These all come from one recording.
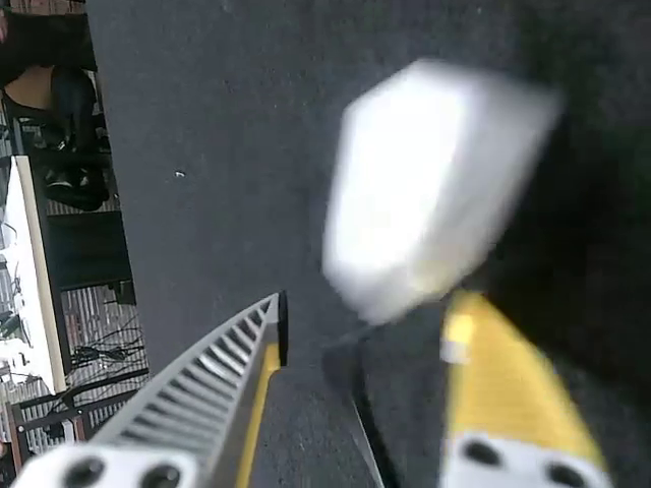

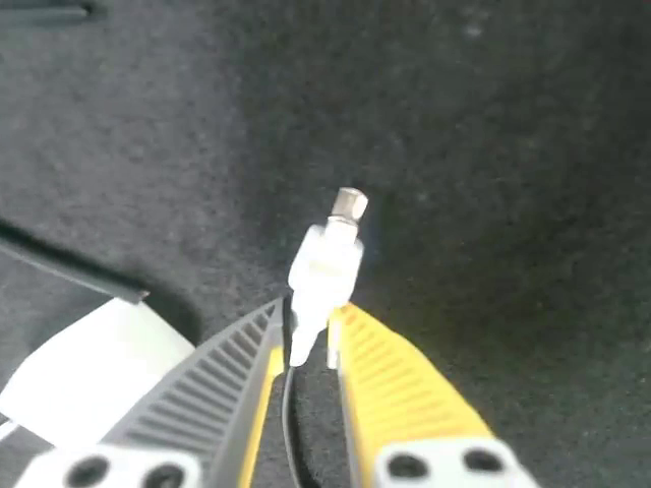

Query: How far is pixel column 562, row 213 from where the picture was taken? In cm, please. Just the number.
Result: 11.3
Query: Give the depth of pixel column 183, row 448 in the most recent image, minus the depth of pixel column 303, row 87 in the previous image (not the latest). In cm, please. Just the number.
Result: -11.4
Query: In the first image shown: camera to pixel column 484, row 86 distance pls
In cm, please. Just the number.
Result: 12.5
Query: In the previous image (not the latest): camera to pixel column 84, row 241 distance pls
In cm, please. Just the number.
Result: 156.1
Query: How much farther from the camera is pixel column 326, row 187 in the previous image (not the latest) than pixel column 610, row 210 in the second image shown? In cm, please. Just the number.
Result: 7.4
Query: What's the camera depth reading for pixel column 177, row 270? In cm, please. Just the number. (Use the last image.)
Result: 12.3
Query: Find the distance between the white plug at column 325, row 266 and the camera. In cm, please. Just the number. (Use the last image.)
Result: 11.0
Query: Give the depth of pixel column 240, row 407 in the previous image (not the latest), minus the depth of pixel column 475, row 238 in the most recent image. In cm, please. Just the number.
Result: -2.7
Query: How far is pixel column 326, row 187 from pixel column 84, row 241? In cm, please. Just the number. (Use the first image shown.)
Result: 158.1
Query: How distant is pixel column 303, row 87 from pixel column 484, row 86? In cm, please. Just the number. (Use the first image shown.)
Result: 8.6
